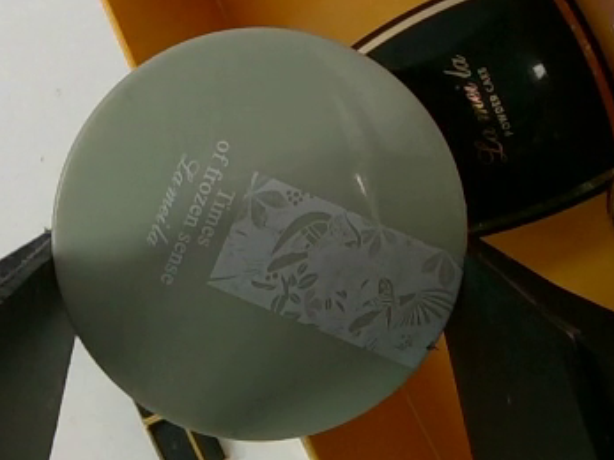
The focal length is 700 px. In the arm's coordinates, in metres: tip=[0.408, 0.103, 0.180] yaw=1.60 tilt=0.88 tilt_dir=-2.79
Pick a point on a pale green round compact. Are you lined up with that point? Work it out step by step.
Pale green round compact: at (259, 214)
Where the gripper would land if lowered vertically: (259, 246)
Error right in the image ~ 0.011 m
Error up in the image ~ 0.011 m
Image right, in the arm's axes = (cos(yaw), sin(yaw)) = (cos(1.60), sin(1.60)) = (-0.029, 1.000)
Image up, in the arm's axes = (-sin(yaw), cos(yaw)) = (-1.000, -0.029)
Move = error right * image right + error up * image up = 0.011 * (-0.029, 1.000) + 0.011 * (-1.000, -0.029) = (-0.011, 0.011) m
Goal = tip + move = (0.408, 0.103) + (-0.011, 0.011) = (0.397, 0.114) m
Distance to move = sqrt((-0.011)**2 + 0.011**2) = 0.016 m
Lined up (within 0.02 m)? 0.016 < 0.02, so yes
